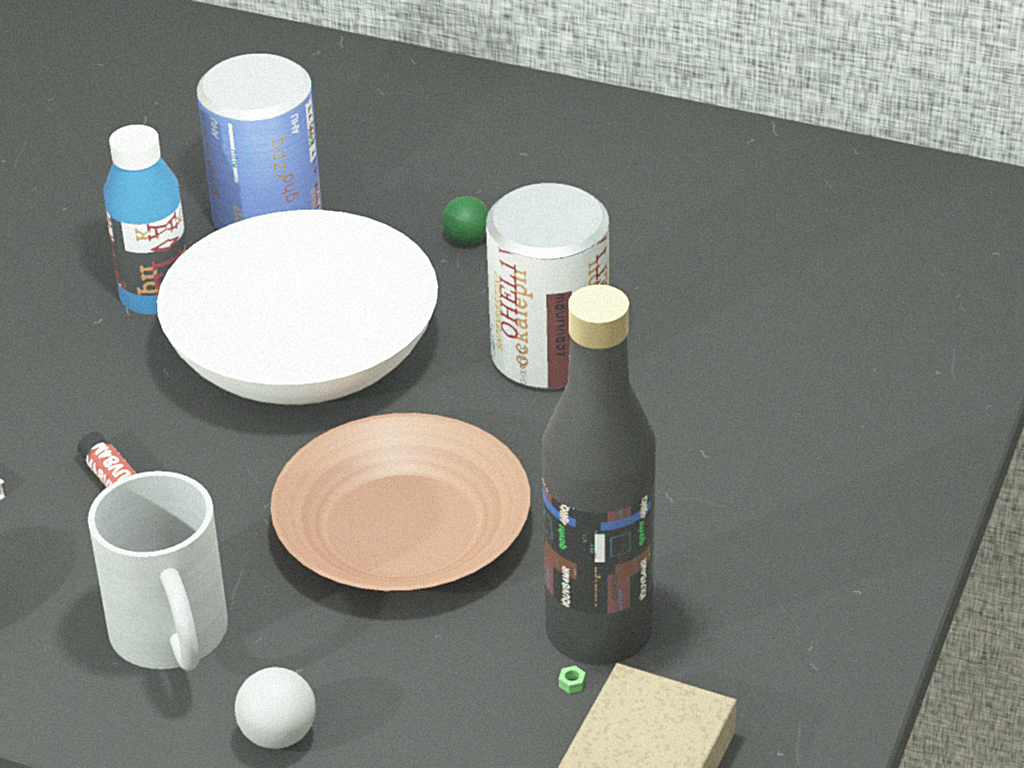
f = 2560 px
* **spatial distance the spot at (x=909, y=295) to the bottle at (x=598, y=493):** 40 centimetres
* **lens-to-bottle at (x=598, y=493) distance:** 133 centimetres
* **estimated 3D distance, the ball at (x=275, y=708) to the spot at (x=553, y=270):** 33 centimetres
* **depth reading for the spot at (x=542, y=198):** 156 centimetres
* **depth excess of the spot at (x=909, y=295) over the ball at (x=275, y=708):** 31 centimetres
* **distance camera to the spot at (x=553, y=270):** 153 centimetres
